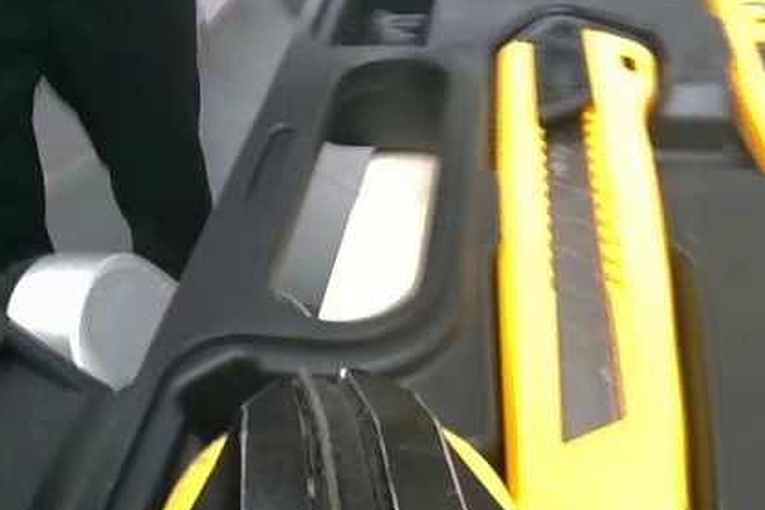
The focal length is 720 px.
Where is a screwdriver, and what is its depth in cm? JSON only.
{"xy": [586, 298], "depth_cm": 12.4}
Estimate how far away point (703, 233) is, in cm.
12.7
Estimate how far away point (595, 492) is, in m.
0.102
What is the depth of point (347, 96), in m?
0.168
